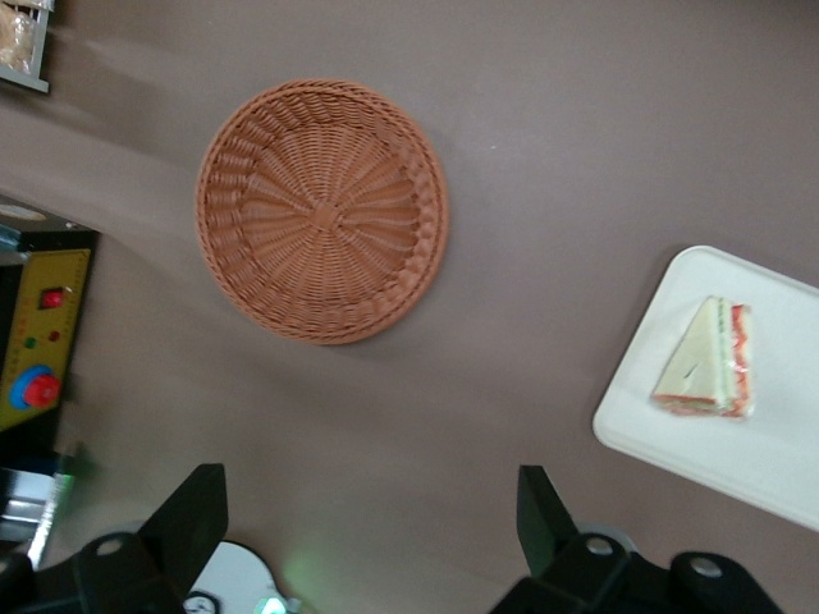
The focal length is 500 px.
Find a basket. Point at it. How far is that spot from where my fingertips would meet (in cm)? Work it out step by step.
Where the fingertips would meet: pixel (376, 472), depth ≈ 16.3 cm
Basket: pixel (323, 210), depth ≈ 59.9 cm
Forward = object depth - fingertip depth = 59.9 - 16.3 = 43.6 cm
Right of the fingertips ≈ -9.6 cm
Down from the fingertips ≈ -17.7 cm
Straight-line distance = √(forward² + right² + down²) = √(43.6² + (-9.6)² + (-17.7)²) = 48.0 cm
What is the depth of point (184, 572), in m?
0.121
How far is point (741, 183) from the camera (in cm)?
55.2
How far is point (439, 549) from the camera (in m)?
0.673
